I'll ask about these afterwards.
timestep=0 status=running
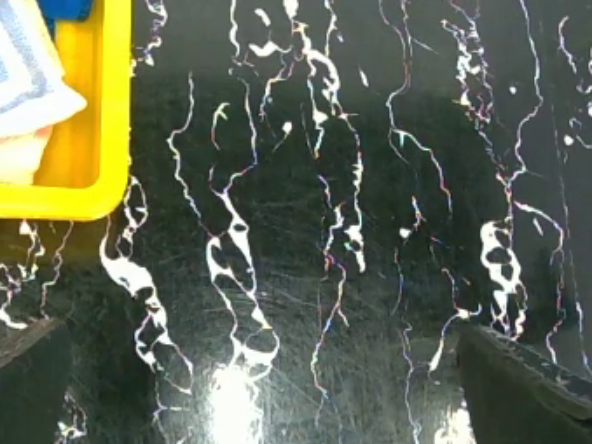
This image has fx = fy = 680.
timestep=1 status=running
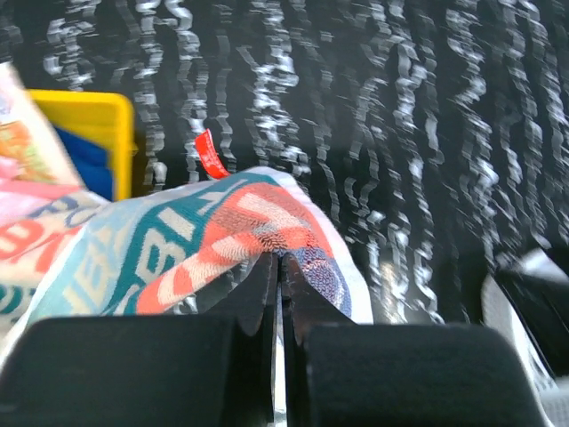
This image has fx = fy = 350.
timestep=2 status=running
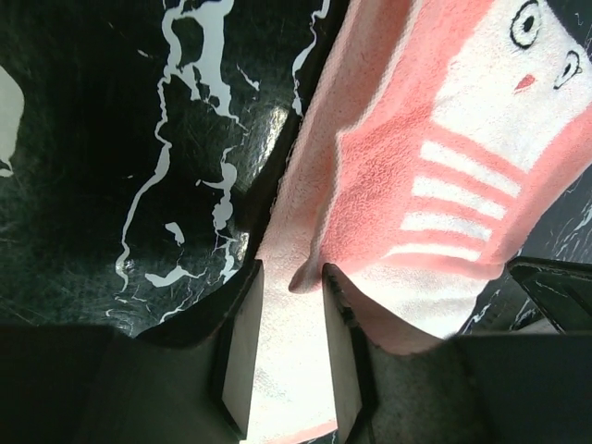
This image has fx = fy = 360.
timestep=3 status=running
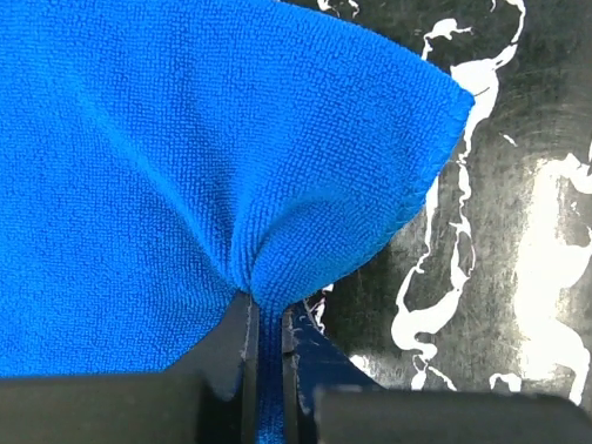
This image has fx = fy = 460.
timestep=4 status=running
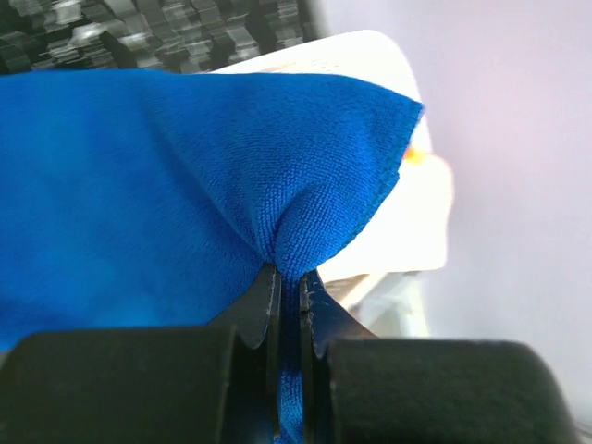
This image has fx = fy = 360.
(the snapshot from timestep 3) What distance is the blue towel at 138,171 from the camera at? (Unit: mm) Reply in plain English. 136 mm from the camera.
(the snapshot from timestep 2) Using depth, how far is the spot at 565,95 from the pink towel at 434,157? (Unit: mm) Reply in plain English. My estimate is 98 mm.
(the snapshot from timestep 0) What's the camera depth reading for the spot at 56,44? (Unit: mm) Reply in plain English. The camera is 360 mm from the spot at 56,44.
